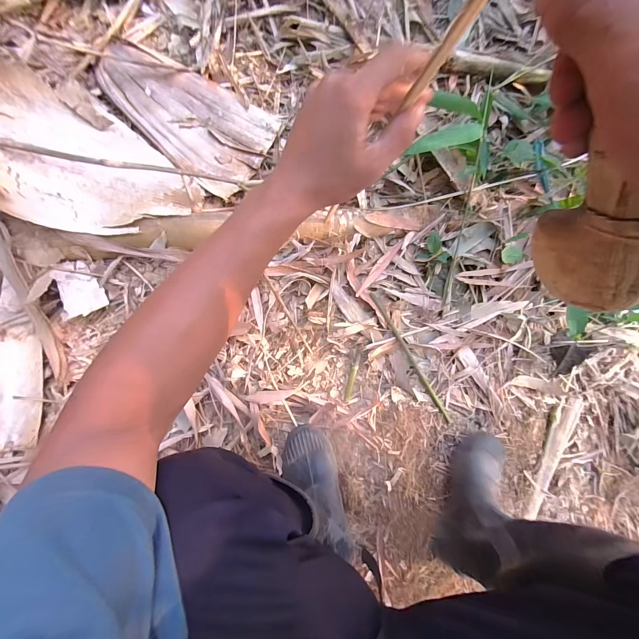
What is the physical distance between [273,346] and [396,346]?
10.28 inches

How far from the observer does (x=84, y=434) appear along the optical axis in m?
0.210

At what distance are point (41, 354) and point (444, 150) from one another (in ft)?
2.827

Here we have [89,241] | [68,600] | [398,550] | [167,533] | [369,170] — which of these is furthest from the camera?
[398,550]

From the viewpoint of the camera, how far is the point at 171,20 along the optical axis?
676 mm

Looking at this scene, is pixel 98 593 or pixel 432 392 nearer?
pixel 98 593

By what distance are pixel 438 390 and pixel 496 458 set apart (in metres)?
0.172

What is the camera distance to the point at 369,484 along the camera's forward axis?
59.8 cm

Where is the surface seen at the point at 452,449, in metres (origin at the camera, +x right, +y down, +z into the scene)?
(0.299, 0.293, 0.681)

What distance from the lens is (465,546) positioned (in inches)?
20.82

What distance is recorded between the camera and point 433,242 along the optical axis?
0.658 m

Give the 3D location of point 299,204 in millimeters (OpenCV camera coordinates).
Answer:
(-16, -92, 241)

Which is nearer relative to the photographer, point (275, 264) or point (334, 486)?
point (334, 486)

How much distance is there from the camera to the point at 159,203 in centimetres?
58.6

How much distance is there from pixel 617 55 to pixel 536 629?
0.505 metres

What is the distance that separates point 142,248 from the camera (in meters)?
0.562

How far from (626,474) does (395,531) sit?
0.682 meters

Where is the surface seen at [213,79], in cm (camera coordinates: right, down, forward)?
(-23.8, -54.0, 68.1)

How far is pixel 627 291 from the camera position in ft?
0.551

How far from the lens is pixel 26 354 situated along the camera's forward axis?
1.673 feet

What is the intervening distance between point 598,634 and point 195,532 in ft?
1.330

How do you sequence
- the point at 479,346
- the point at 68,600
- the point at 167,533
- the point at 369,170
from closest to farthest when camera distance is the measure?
the point at 68,600 → the point at 167,533 → the point at 369,170 → the point at 479,346
